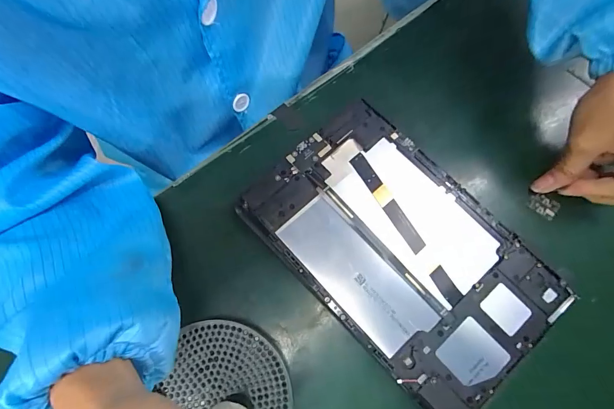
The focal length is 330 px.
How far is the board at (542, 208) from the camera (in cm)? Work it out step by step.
Edges: (529, 196), (557, 213)
Physical size ≈ 2.9 cm
Size in the image = √((557 - 529)² + (213 - 196)²) = 33 px
Distance = focal length · physical size / size in the image = 330 · 2.9 / 33 = 29.0 cm
